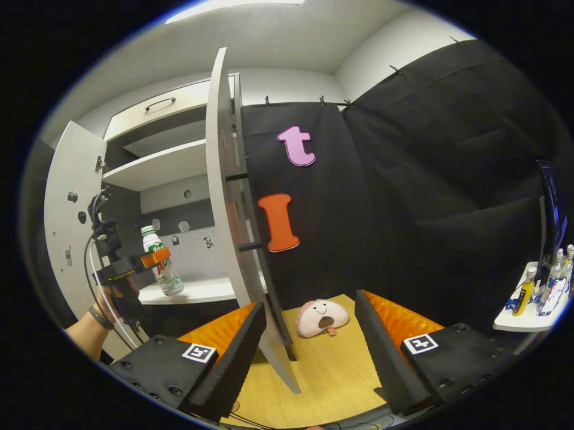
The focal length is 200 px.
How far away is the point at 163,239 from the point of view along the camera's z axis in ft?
2.320

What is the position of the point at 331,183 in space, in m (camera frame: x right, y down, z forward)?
(0.242, -0.200, 1.015)

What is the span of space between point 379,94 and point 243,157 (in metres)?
0.979

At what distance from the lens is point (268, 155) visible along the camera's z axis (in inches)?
38.81

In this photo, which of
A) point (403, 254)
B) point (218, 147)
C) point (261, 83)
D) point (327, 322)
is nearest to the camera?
point (218, 147)

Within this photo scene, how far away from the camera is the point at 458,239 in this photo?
0.559 m

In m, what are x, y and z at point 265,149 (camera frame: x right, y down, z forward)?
(-0.124, -0.408, 0.988)

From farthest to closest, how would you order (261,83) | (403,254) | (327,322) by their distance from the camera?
(261,83)
(403,254)
(327,322)

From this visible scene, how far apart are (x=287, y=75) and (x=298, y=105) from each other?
85.6 cm

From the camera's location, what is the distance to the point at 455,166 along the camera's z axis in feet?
1.750

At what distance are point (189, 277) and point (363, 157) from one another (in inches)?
46.56

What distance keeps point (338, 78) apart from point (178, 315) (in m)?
2.555

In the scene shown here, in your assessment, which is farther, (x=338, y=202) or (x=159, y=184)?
(x=338, y=202)

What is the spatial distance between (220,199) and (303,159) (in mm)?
881

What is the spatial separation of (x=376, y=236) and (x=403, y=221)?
7.93 inches

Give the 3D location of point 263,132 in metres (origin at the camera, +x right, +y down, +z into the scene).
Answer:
(-0.142, -0.531, 0.998)

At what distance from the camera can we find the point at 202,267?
29.18 inches

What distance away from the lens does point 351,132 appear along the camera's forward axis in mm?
1118

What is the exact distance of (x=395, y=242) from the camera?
0.912 metres

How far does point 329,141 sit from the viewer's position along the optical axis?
1.048 metres

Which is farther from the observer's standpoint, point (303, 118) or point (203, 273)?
point (303, 118)

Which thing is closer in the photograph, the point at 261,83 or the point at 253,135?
the point at 253,135

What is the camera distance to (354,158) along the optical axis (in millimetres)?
1049
